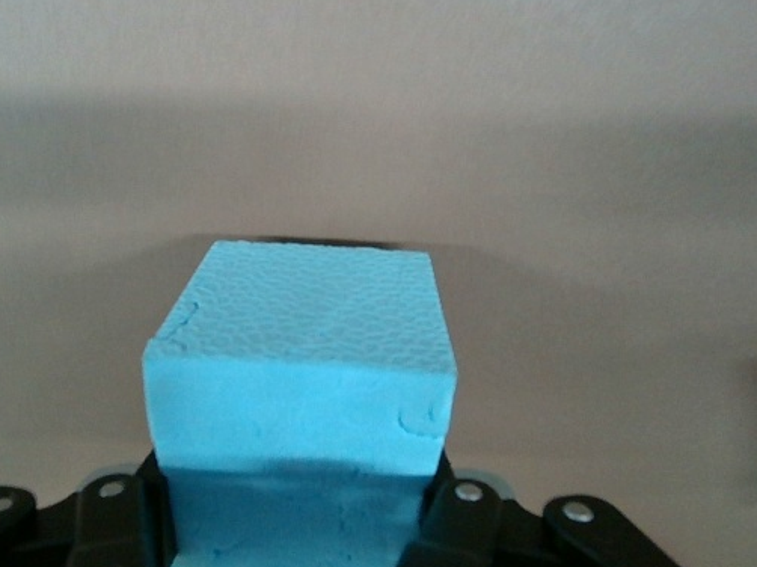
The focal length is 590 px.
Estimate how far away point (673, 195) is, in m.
0.172
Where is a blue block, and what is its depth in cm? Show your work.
Location: (299, 364)
Opposite edges: (148, 415), (450, 415)
Size in the image = 450 − 148 = 302 px
Physical size ≈ 5.7 cm
Distance from the camera = focal length × physical size ÷ size in the image = 590 × 5.7 ÷ 302 = 11.1 cm
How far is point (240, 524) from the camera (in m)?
0.120
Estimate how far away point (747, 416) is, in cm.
19.5
